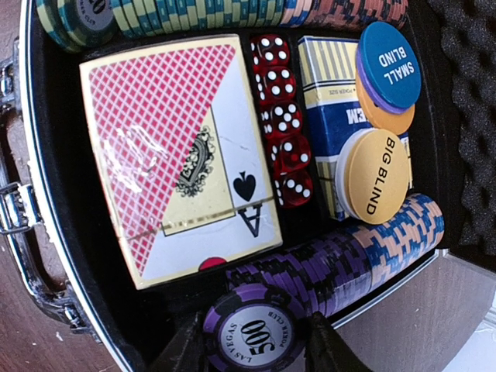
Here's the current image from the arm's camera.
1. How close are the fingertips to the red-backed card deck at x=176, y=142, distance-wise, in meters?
0.075
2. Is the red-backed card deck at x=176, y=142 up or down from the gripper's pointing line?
up
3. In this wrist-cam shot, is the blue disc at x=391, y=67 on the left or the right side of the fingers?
right
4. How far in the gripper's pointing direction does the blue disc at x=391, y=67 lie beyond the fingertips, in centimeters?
6.4
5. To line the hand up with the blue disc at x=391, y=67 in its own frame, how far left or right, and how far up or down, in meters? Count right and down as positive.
[0.070, -0.096]
